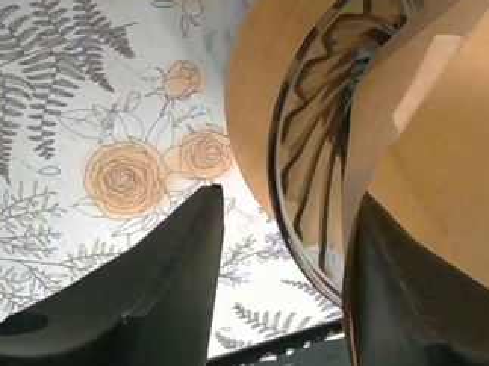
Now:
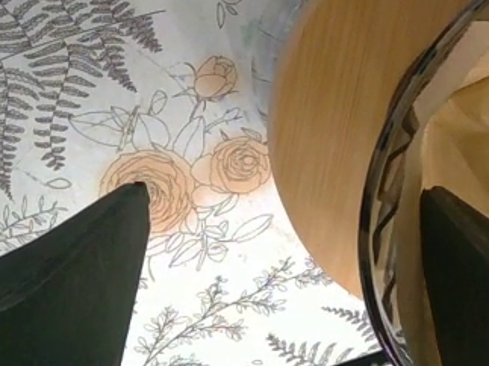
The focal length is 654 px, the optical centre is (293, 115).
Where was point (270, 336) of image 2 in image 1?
[236, 305]
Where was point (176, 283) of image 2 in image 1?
hidden
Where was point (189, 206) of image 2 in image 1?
[162, 190]
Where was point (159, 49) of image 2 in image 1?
[132, 55]
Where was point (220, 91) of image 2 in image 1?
[185, 91]
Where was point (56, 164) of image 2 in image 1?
[47, 154]
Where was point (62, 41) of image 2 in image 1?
[50, 50]
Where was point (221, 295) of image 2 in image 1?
hidden
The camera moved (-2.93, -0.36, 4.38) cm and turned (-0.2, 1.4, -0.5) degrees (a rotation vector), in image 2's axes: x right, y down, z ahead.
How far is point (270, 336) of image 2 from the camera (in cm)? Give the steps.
Same point in image 1: (236, 305)
Lens distortion: small
Without the rotation = (236, 305) rotated by (0.2, -1.4, 0.5) degrees = (218, 302)
Shift in x = 218 - 270 = -52 px
Pixels from centre = 218 - 293 = -75 px
Depth = (focal length * move right - pixels from centre * move ahead) / shift = (654 * (-2.93) - (-75) * 4.38) / (-52) = (-1916.22 - (-328.5)) / (-52) = -1587.72 / (-52) = 30.5 cm
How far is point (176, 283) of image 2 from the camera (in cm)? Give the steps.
Same point in image 1: hidden, so can't triangulate
Depth ~ 29.0 cm
